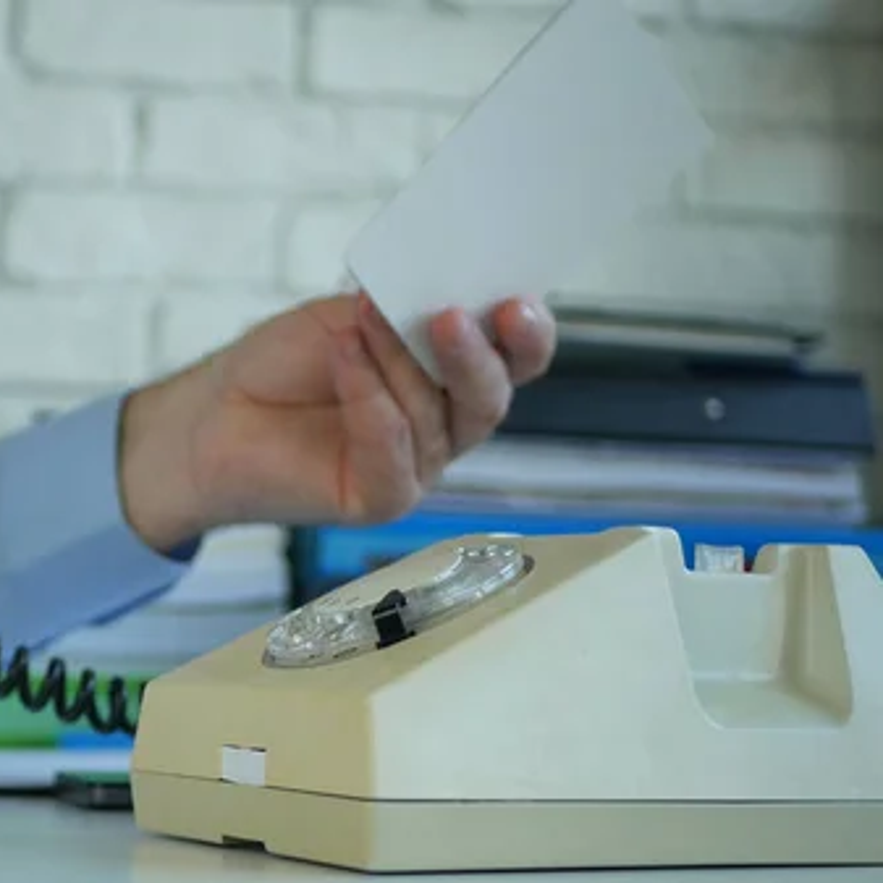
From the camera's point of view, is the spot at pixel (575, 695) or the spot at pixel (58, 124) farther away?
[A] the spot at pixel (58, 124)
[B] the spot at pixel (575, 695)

[A]

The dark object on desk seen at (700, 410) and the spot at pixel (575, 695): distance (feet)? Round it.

2 ft

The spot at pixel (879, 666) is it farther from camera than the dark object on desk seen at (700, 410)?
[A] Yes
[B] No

[B]

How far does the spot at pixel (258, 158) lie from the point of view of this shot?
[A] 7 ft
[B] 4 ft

[A]

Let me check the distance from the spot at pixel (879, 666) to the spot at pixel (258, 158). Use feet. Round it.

3 ft

